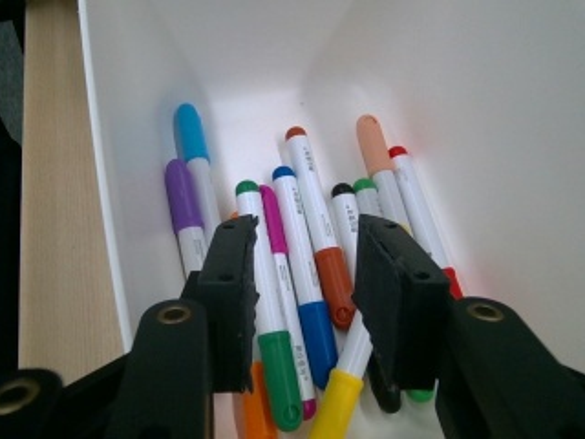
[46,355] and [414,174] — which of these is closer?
[46,355]

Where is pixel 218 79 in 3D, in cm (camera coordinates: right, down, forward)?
(-5.0, -9.4, 26.4)

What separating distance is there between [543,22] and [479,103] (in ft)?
0.162

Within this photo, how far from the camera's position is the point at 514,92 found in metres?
0.193

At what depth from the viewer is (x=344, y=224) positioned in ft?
0.790

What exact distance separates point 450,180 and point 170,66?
185 millimetres

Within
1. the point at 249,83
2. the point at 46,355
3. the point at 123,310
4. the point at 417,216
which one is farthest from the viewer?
the point at 249,83

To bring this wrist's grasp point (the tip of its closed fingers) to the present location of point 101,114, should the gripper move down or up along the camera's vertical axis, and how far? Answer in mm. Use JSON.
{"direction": "up", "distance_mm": 38}

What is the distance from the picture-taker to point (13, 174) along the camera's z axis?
0.318 meters

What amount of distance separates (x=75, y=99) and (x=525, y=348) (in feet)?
1.005

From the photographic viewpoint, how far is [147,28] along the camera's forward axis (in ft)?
0.672

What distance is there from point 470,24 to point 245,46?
5.03 inches

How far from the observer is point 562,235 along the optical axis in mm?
185

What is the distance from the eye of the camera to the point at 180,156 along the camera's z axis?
0.818ft

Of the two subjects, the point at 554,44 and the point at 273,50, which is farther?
the point at 273,50

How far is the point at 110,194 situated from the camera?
98 mm

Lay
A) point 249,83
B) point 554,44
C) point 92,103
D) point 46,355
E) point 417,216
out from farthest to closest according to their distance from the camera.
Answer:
point 249,83
point 417,216
point 46,355
point 554,44
point 92,103

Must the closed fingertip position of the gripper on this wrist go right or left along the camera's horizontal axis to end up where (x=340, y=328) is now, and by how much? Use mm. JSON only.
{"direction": "right", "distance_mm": 23}

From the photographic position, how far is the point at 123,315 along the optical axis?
0.070 m

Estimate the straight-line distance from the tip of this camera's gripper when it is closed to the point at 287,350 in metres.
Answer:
0.109

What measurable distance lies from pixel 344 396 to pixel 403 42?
208mm

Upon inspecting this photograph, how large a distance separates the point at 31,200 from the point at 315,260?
0.601 feet

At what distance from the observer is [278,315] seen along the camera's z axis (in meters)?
0.214

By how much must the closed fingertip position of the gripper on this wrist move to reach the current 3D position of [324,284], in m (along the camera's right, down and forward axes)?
(0.014, 0.028, 0.112)

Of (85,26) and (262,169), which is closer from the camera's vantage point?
(85,26)

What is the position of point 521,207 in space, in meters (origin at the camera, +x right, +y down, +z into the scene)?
(0.115, -0.006, 0.205)

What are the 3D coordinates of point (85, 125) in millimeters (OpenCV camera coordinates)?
(-145, -66, 269)
